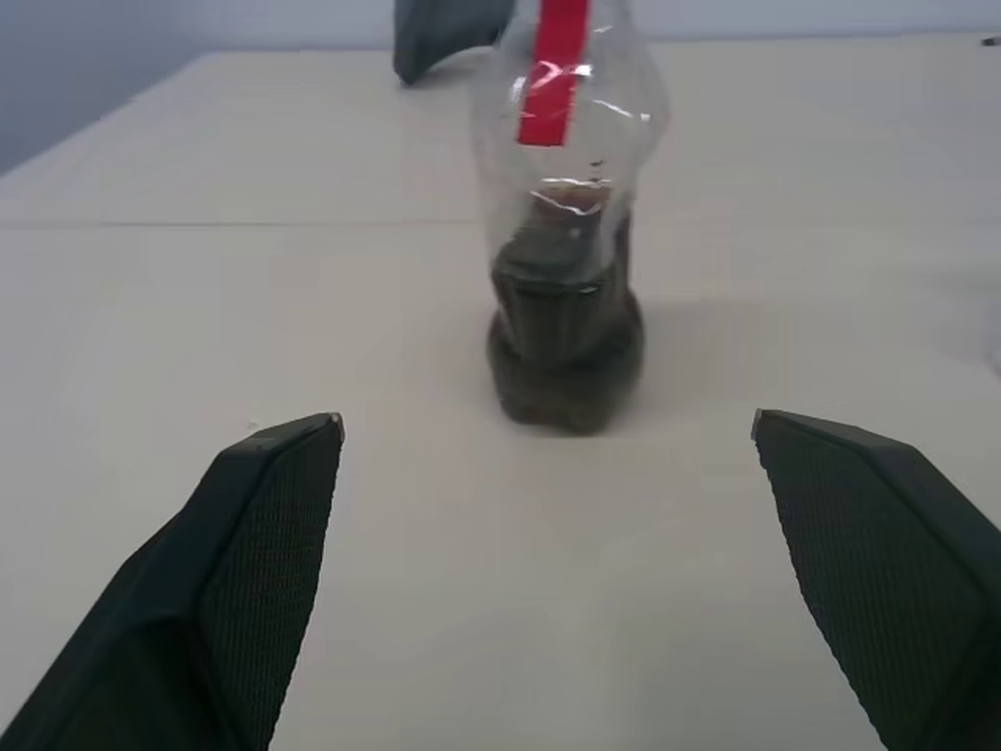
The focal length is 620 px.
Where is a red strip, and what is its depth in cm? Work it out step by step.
Pixel: (560, 35)
Edges: (531, 68), (575, 76)
Size in pixels = sqrt((575 - 531)^2 + (76 - 68)^2) = 45 px
Physical size ≈ 1.1 cm
Distance = focal length * physical size / size in pixels = 620 * 1.1 / 45 = 15.2 cm
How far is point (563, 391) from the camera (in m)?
0.209
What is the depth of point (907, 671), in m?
0.066
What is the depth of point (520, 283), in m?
0.182
